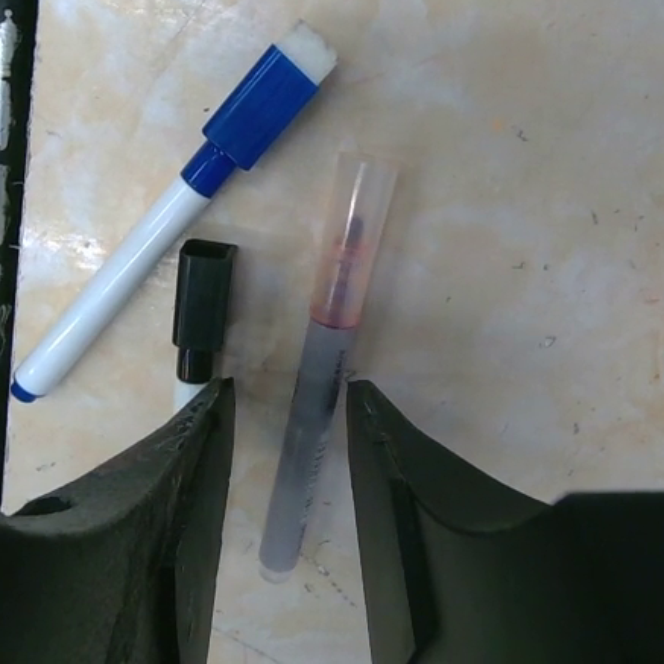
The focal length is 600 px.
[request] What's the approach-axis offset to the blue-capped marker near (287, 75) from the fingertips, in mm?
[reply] 30 mm
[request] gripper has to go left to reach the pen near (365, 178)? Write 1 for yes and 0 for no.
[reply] 0
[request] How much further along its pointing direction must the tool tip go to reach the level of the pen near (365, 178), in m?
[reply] 0.029 m
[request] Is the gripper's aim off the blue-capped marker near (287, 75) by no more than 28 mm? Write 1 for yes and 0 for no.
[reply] 0
